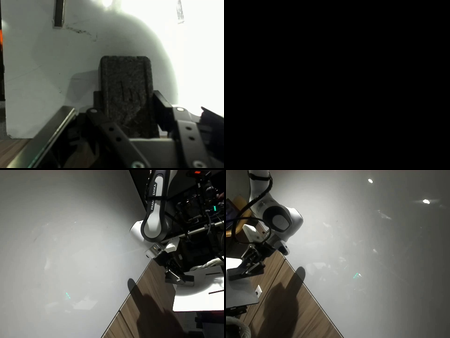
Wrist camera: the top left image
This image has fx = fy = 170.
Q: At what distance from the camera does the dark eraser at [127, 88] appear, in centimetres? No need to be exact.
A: It's about 16 centimetres away.
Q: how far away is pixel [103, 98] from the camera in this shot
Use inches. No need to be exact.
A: 6 inches.
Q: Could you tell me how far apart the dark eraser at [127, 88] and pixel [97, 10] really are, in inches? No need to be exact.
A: I'd say 4 inches.
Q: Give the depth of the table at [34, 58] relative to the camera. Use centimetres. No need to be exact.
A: Around 20 centimetres.
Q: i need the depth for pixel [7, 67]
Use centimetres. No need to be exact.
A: That's 20 centimetres.
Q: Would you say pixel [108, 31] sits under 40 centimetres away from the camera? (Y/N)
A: Y
